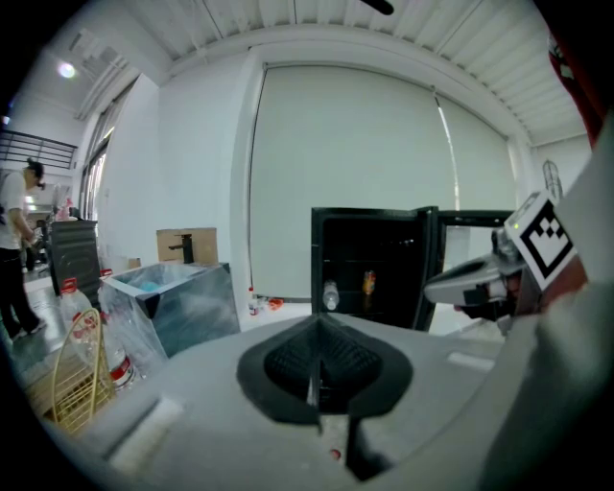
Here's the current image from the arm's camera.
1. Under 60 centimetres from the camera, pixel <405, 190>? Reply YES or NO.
NO
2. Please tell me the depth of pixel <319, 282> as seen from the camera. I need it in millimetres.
412 millimetres
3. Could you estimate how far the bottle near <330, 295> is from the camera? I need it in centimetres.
55.5 centimetres
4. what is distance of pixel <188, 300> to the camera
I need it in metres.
0.440 metres
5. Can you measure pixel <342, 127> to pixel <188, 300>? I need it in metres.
1.383 metres
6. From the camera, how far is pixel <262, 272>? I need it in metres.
1.030 metres
